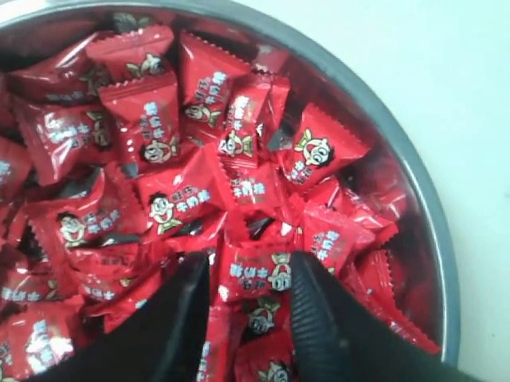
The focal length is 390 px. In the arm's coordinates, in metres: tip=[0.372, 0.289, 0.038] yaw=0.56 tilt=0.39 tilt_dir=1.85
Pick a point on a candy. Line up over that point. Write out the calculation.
Candy: pixel (131, 55)
Where the gripper would land: (243, 262)
Gap right in the image ~ -0.041 m
Gap up in the image ~ 0.073 m
Image right, in the arm's axes = (cos(yaw), sin(yaw)) = (cos(0.56), sin(0.56)) = (0.847, 0.531)
Image up, in the arm's axes = (-sin(yaw), cos(yaw)) = (-0.531, 0.847)
Move = gap right * image right + gap up * image up = -0.041 * (0.847, 0.531) + 0.073 * (-0.531, 0.847) = (-0.073, 0.040) m
Target = tip + move = (0.372, 0.289) + (-0.073, 0.040) = (0.299, 0.329) m
Distance to move = sqrt((-0.073)**2 + 0.040**2) = 0.083 m
Lined up already (within 0.02 m)? 0.083 >= 0.02, so no
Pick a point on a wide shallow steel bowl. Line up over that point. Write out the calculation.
Wide shallow steel bowl: pixel (37, 28)
Where the gripper would land: (243, 262)
Gap right in the image ~ -0.073 m
Gap up in the image ~ 0.080 m
Image right, in the arm's axes = (cos(yaw), sin(yaw)) = (cos(0.56), sin(0.56)) = (0.847, 0.531)
Image up, in the arm's axes = (-sin(yaw), cos(yaw)) = (-0.531, 0.847)
Move = gap right * image right + gap up * image up = -0.073 * (0.847, 0.531) + 0.080 * (-0.531, 0.847) = (-0.104, 0.029) m
Target = tip + move = (0.372, 0.289) + (-0.104, 0.029) = (0.268, 0.318) m
Distance to move = sqrt((-0.104)**2 + 0.029**2) = 0.108 m
Lined up already (within 0.02 m)? 0.108 >= 0.02, so no
